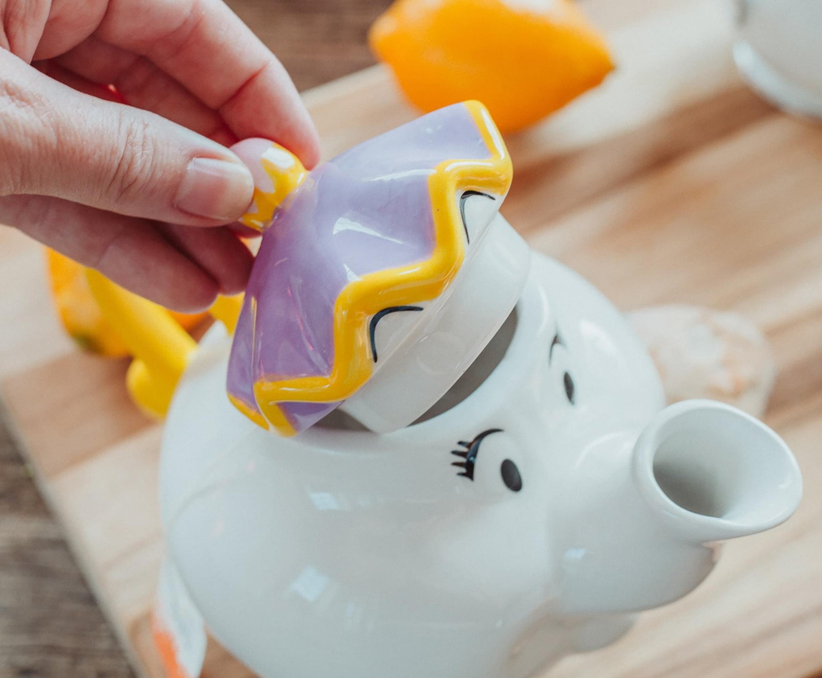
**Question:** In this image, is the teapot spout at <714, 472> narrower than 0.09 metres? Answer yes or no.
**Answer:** Yes.

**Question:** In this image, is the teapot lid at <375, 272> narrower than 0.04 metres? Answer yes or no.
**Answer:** No.

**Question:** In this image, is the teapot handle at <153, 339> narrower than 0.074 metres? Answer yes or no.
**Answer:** Yes.

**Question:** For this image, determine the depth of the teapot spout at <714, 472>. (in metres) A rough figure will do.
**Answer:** 0.32 metres.

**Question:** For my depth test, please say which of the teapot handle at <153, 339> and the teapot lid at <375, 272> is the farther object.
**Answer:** The teapot handle.

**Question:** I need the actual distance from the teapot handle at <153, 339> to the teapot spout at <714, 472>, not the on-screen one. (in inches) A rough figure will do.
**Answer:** 7 inches.

